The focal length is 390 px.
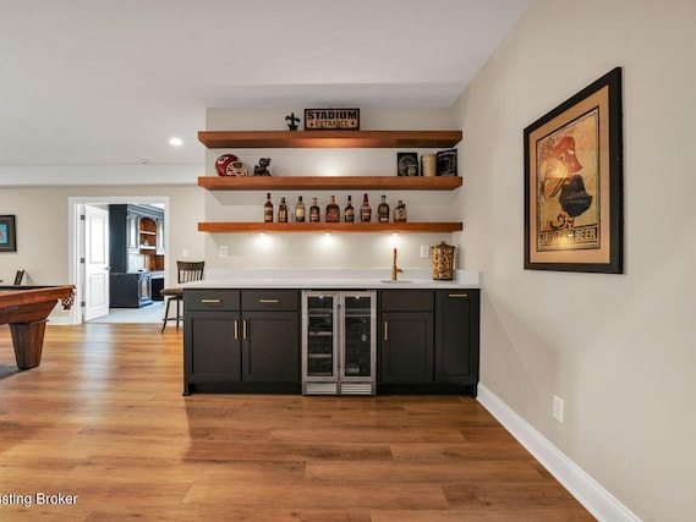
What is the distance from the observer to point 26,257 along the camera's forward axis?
20.2 ft

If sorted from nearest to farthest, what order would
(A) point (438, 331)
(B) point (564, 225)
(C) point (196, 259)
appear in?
1. (B) point (564, 225)
2. (A) point (438, 331)
3. (C) point (196, 259)

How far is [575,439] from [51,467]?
8.73 feet

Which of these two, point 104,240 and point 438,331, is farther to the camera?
point 104,240

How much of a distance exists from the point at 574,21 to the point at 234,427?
2.94 meters

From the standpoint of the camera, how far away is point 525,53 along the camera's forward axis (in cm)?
234

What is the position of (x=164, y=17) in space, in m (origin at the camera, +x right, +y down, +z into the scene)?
(-1.09, -1.45, 2.26)

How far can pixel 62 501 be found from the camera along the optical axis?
5.62 ft

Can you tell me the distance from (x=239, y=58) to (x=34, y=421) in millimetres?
2870

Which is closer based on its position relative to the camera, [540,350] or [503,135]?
[540,350]

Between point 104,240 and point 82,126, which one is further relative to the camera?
point 104,240

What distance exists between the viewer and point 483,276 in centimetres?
304

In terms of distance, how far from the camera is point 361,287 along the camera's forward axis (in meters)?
3.08

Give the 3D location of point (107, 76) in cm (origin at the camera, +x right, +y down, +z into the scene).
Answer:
(-191, -146, 299)

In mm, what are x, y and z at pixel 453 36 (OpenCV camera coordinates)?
(672, -1445, 2522)

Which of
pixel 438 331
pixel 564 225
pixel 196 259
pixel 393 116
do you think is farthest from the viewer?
pixel 196 259

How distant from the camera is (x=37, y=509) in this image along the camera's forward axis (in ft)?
5.45

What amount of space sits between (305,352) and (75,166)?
5303 millimetres

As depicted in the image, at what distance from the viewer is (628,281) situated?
156cm

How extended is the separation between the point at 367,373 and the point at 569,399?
1.50 meters

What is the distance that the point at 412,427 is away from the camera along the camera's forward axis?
2.56 m

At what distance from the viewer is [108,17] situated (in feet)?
7.38

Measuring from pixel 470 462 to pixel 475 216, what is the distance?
1820mm
